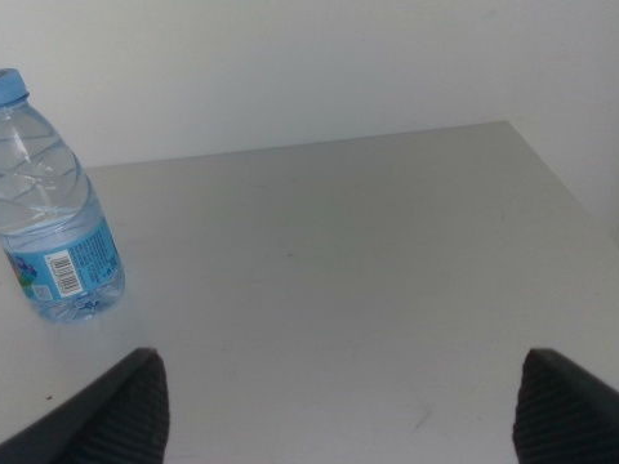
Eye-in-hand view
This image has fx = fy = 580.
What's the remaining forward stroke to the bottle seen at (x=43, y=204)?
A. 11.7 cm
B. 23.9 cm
B. 23.9 cm
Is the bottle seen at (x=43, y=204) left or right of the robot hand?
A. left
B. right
A. left
